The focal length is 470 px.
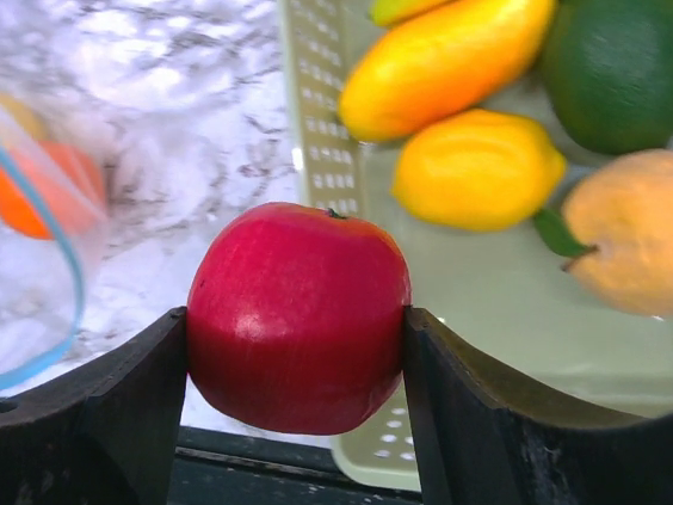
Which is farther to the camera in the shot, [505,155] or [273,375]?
[505,155]

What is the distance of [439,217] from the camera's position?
24.6 cm

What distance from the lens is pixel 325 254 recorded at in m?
0.125

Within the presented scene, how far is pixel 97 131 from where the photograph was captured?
0.381 meters

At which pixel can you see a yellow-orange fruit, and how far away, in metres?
(444,53), 0.228 metres

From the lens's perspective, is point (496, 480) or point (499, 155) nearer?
point (496, 480)

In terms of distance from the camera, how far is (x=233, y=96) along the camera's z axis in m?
0.335

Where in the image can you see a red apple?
[295,315]

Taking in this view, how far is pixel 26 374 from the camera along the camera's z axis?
242 millimetres

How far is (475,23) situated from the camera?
0.224 metres

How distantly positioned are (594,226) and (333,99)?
0.155 metres

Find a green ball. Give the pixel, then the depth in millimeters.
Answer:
(624, 53), 199 millimeters

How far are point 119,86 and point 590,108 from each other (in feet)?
1.093

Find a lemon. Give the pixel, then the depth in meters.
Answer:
(475, 166), 0.228 meters

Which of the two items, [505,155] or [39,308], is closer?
[505,155]

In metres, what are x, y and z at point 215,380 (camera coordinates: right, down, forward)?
(-0.033, 0.034, 0.124)

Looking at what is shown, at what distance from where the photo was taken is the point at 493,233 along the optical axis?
286 mm

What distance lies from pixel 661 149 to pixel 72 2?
1.399ft

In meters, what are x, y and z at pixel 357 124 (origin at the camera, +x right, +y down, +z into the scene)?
(0.011, -0.070, 0.257)

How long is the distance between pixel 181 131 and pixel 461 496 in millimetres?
332

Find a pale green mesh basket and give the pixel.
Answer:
(314, 111)

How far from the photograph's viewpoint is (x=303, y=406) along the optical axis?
12.2 centimetres

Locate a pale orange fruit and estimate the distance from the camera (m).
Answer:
(642, 232), 0.194 m
